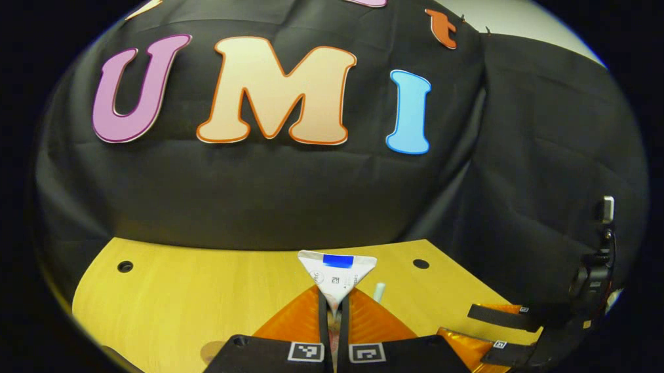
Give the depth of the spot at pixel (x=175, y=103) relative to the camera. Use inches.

approx. 12.6 in

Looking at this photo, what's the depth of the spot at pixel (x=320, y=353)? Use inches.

approx. 2.2 in

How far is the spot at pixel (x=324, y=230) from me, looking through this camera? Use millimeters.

approx. 578 mm

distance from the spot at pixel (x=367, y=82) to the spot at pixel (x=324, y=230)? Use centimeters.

approx. 47.2 cm

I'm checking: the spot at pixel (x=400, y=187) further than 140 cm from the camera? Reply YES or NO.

NO

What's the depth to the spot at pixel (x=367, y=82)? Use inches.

approx. 18.9 in

